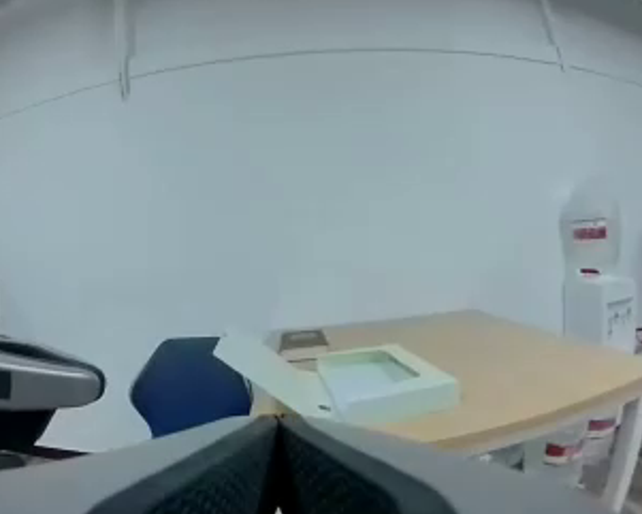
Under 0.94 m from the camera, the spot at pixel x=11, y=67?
no
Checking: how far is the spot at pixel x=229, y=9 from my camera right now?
About 149.8 cm from the camera.
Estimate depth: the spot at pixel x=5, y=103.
Approximately 134.9 cm.
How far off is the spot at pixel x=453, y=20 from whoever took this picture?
It's roughly 161.8 cm from the lens.
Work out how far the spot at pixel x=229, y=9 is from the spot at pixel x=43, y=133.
About 126.9 cm apart.
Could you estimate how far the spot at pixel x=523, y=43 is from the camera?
The camera is 166.4 cm from the spot at pixel x=523, y=43.
